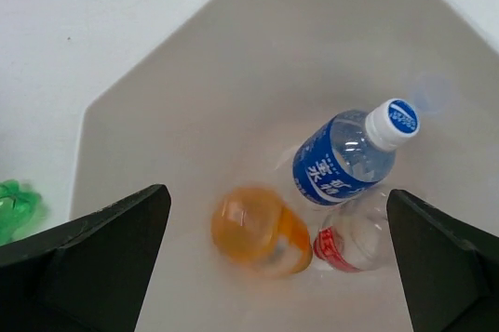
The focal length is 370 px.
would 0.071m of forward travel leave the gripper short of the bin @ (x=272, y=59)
yes
